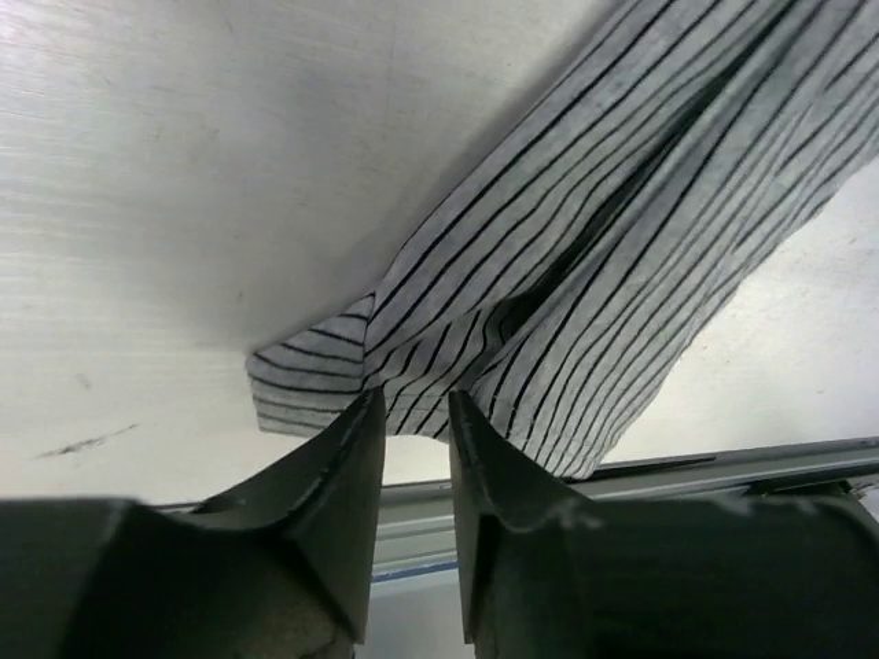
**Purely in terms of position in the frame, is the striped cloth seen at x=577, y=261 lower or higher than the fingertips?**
higher

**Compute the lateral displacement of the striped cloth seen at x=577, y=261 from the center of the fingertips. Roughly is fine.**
right: 44 mm

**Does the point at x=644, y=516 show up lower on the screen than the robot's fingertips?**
yes

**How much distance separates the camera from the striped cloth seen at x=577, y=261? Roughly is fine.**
about 152 mm

